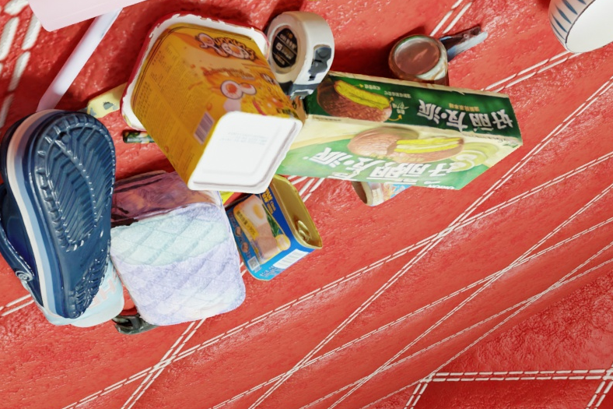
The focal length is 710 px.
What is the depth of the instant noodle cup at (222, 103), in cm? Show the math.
Edge pixels: (121, 111), (297, 111)
True span: about 14.2 cm
Span in pixels = 297 - 121 = 176 px
Distance from the camera = focal length * true span / span in pixels = 710 * 14.2 / 176 = 57.3 cm
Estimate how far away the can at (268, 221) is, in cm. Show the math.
Edge pixels: (250, 194), (293, 264)
True span: about 9.8 cm
Span in pixels = sqrt((293 - 250)^2 + (264 - 194)^2) = 82 px
Distance from the camera = focal length * true span / span in pixels = 710 * 9.8 / 82 = 84.9 cm
